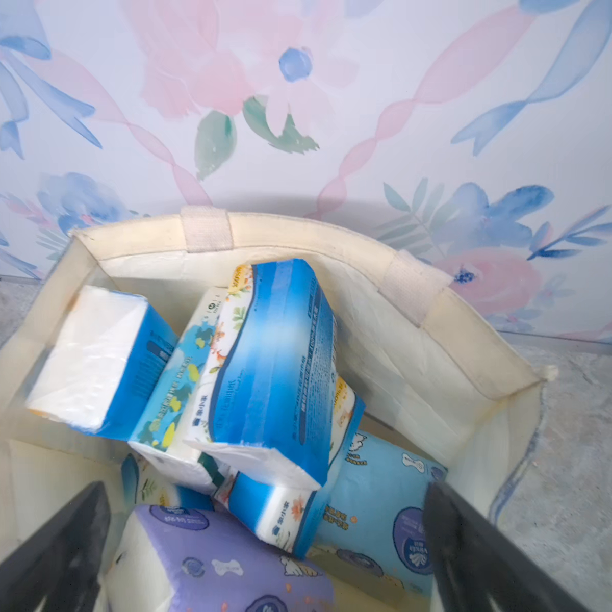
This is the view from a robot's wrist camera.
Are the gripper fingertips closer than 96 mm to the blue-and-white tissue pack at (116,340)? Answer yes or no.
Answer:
no
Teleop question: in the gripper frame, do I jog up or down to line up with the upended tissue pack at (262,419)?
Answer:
down
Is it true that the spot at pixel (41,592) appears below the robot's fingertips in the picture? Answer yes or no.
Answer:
yes
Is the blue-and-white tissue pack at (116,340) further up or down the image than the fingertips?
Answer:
up
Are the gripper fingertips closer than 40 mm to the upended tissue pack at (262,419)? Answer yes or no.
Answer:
no
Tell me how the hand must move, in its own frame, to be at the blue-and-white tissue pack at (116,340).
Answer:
left 114 mm; down 43 mm; forward 147 mm
